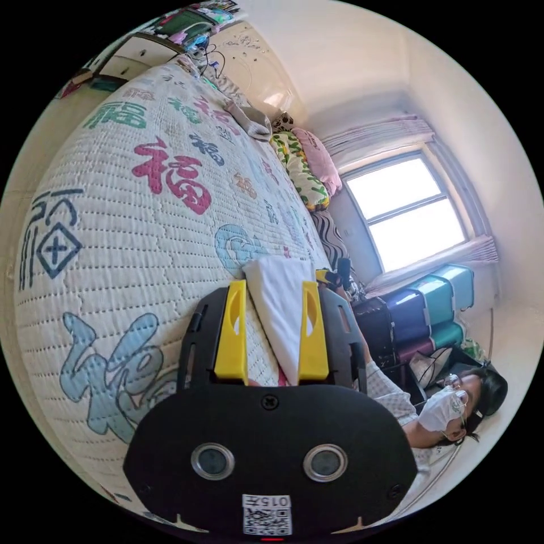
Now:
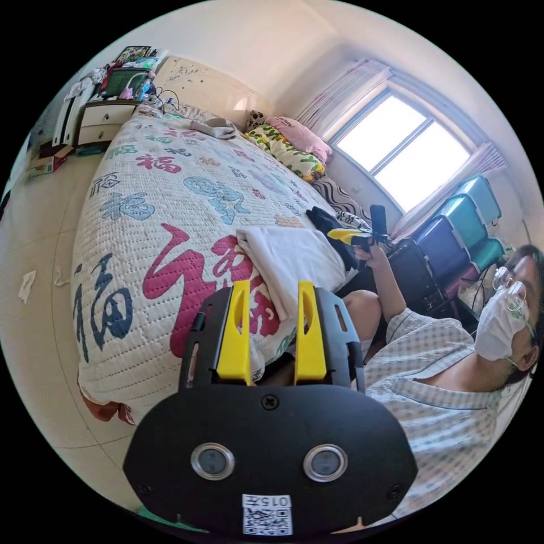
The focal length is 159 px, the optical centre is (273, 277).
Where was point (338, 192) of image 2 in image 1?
[333, 232]
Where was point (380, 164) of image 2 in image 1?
[379, 217]
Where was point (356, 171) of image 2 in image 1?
[355, 215]
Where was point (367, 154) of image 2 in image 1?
[371, 204]
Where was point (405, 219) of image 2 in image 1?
[383, 278]
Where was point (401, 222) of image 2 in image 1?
[378, 279]
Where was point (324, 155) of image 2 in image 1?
[333, 189]
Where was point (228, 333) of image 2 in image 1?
moved
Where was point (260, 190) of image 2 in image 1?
[289, 247]
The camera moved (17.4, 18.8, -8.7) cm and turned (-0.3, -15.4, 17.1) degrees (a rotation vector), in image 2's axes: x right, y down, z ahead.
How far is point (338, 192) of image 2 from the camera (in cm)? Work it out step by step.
In image 1: (333, 232)
Lens distortion: too large to triangulate
Depth ≈ 147.1 cm
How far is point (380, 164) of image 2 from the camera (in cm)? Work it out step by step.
In image 1: (379, 217)
Lens distortion: too large to triangulate
Depth ≈ 145.0 cm
